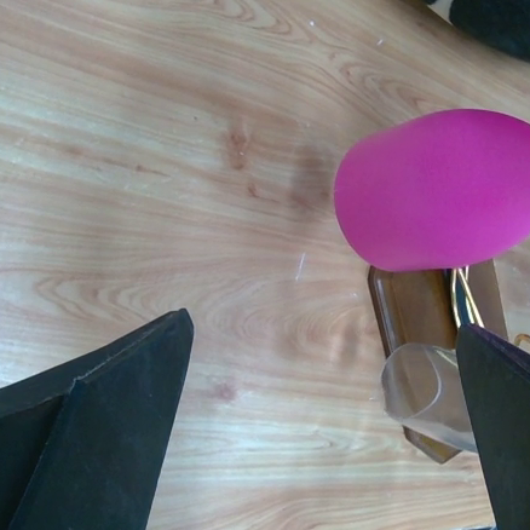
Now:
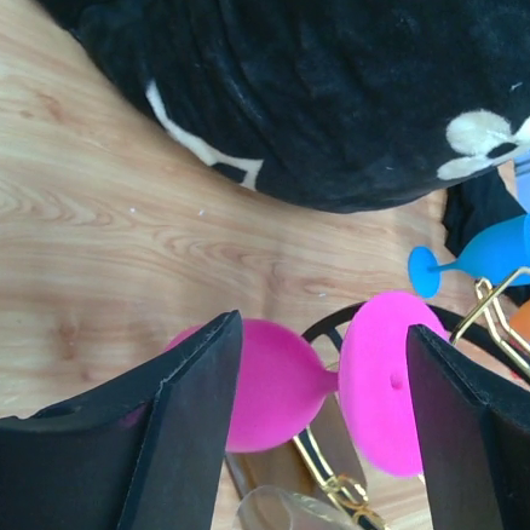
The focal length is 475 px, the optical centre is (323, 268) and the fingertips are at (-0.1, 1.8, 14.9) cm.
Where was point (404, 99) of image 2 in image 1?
out of view
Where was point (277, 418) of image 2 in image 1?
[508, 216]
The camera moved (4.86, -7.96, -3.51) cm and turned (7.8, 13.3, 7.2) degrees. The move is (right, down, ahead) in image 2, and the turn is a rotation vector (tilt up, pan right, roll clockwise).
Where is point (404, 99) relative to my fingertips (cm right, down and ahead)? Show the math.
Match in image 1: out of view, so can't triangulate
Estimated depth ≈ 29.0 cm
Right of the camera = (x - centre x) × depth / focal length = (404 - 323) × 29.0 / 475 = 4.9 cm
Down from the camera = (y - centre y) × depth / focal length = (99 - 268) × 29.0 / 475 = -10.3 cm
From the fingertips = (right, down, depth) - fingertips = (4.9, -10.3, 29.0) - (-0.1, 1.8, 14.9) = (5.0, -12.1, 14.1) cm
Between the fingers? no
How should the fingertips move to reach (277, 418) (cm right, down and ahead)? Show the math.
Match in image 1: (508, 216)
Lens distortion: small
Without the rotation = (508, 216) rotated by (-7.8, -13.3, -7.2) degrees = (385, 268)
Shift in y = 268 - 418 = -150 px
Pixels from centre = 268 - 268 = 0 px
Depth = (focal length × move down - pixels from centre × move ahead) / shift = (475 × (-7.96) - 0 × (-3.51)) / (-150) = (-3781 - 0) / (-150) = -3781 / (-150) = 25.2 cm
Right of the camera = (x - centre x) × depth / focal length = (277 - 323) × 25.2 / 475 = -2.4 cm
Down from the camera = (y - centre y) × depth / focal length = (418 - 268) × 25.2 / 475 = 8.0 cm
From the fingertips = (right, down, depth) - fingertips = (-2.4, 8.0, 25.2) - (-0.1, 1.8, 14.9) = (-2.3, 6.2, 10.3) cm
Between the fingers? no
